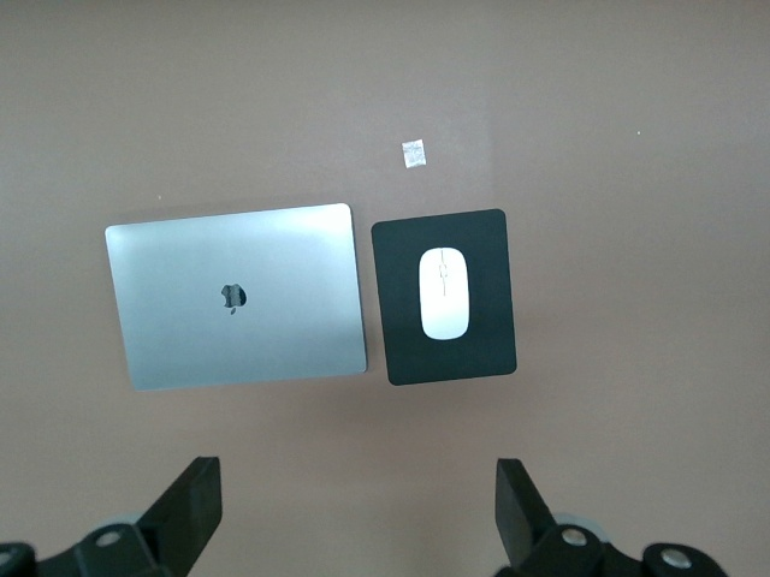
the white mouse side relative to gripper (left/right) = Right.
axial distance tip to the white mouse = 414 mm.
